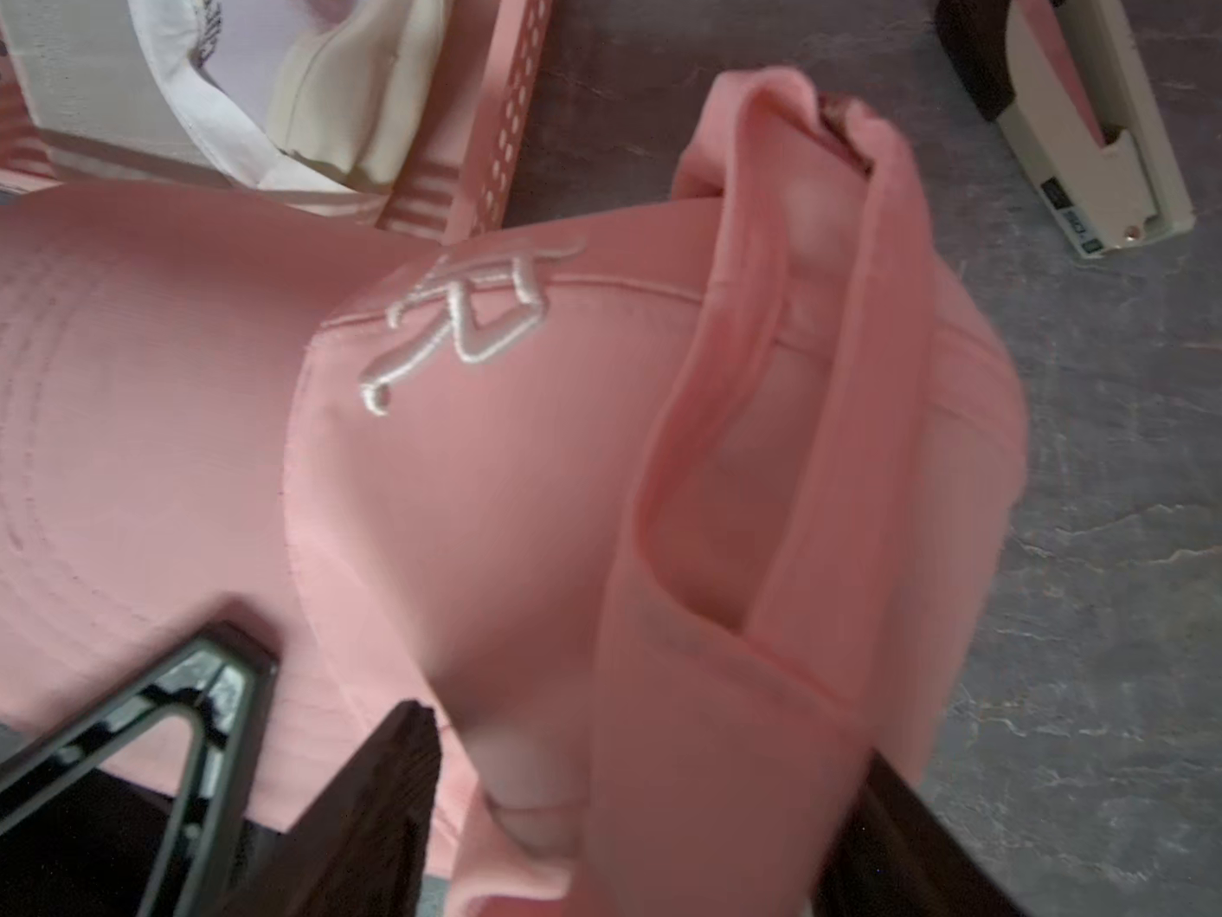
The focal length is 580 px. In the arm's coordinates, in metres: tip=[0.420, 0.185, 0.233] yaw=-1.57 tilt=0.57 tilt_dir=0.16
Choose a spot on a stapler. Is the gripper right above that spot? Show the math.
Stapler: at (1034, 29)
Spot straight below the gripper: (650, 547)
Error right in the image ≈ 0.187 m
Error up in the image ≈ 0.237 m
Image right, in the arm's axes = (cos(yaw), sin(yaw)) = (cos(-1.57), sin(-1.57)) = (0.001, -1.000)
Image up, in the arm's axes = (-sin(yaw), cos(yaw)) = (1.000, 0.001)
Move = error right × image right + error up × image up = 0.187 × (0.001, -1.000) + 0.237 × (1.000, 0.001) = (0.237, -0.187) m
Goal = tip + move = (0.420, 0.185) + (0.237, -0.187) = (0.657, -0.002) m
Distance to move = √(0.237² + (-0.187)²) = 0.302 m
Lined up (within 0.02 m)? 0.302 ≥ 0.02, so no
